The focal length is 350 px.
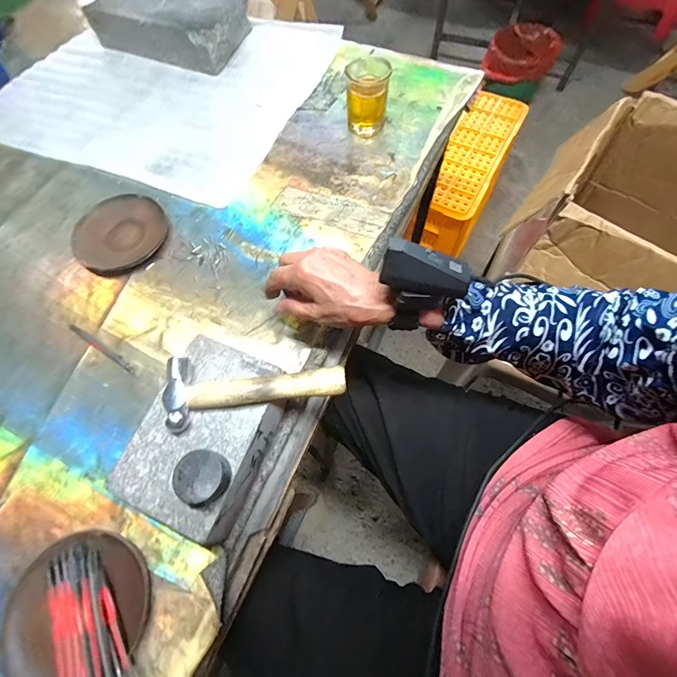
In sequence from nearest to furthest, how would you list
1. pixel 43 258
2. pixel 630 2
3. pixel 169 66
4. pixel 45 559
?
pixel 45 559
pixel 43 258
pixel 169 66
pixel 630 2

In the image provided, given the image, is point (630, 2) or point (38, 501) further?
point (630, 2)

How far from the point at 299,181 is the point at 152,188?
0.203 m

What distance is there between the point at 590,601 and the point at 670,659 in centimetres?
3.3

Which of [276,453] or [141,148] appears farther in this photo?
[141,148]

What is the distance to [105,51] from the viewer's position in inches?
24.72

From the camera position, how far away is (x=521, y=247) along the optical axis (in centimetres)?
62.5

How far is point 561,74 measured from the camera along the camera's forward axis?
4.663ft

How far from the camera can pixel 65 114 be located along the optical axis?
54.8cm

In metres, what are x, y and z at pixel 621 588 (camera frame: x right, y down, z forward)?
(0.136, 0.120, 0.169)

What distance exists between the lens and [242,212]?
468mm

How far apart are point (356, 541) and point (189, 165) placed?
0.799 meters

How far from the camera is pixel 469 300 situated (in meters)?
0.305

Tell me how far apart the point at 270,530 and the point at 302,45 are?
0.745m

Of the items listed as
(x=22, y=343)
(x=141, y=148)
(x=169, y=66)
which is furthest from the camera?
(x=169, y=66)

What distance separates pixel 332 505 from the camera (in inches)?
32.33

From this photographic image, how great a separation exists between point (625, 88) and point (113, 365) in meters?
2.150

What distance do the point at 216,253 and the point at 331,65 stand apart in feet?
1.357

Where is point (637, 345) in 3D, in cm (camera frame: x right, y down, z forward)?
(21.4, 0.5, 25.1)

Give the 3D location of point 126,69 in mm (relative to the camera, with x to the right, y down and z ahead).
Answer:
(-358, -456, 596)

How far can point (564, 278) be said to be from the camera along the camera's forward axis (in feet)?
1.360

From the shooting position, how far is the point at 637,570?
16.6cm

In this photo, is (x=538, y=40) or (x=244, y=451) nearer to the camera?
(x=244, y=451)
